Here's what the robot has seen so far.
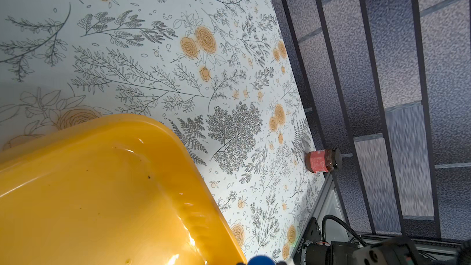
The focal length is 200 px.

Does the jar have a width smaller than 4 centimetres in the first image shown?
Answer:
Nope
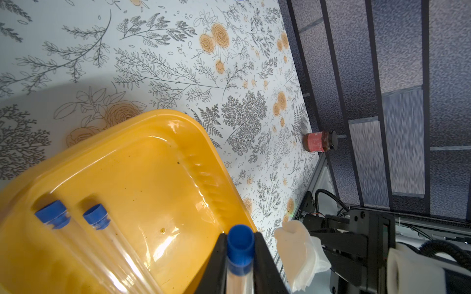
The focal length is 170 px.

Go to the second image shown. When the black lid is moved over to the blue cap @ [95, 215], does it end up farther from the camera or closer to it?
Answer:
closer
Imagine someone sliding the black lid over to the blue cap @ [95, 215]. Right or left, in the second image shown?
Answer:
left
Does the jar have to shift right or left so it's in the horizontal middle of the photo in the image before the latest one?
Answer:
left
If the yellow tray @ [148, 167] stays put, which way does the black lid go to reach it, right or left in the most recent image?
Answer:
left
